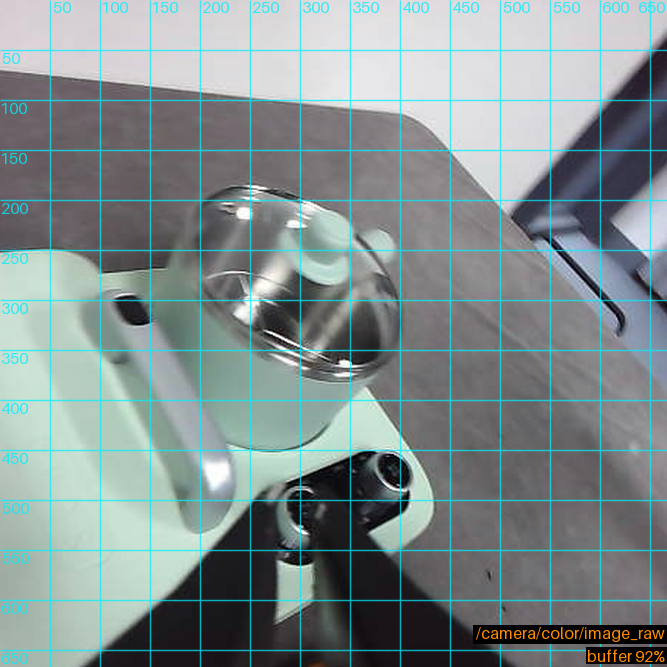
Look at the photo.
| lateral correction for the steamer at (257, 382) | Left. |
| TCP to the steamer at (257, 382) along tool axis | 9.7 inches. |
